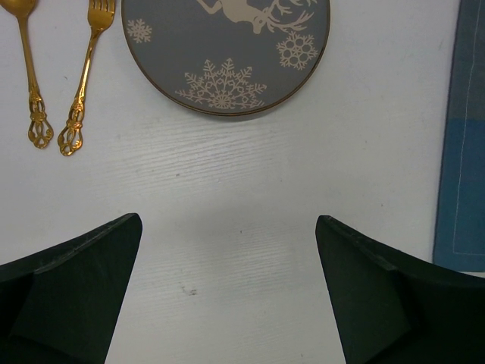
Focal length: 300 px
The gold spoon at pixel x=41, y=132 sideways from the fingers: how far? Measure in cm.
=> 20.5 cm to the left
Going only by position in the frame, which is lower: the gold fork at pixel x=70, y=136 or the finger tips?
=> The finger tips
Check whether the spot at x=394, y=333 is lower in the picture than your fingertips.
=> Yes
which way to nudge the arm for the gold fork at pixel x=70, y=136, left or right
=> Left
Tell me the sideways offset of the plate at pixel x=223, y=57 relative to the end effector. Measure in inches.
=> 0.5 in to the left
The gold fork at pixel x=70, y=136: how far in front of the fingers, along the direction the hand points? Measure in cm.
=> 15.7 cm
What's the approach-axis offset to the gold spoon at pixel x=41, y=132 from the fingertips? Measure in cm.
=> 15.8 cm
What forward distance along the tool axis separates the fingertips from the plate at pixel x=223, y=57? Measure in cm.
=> 22.2 cm
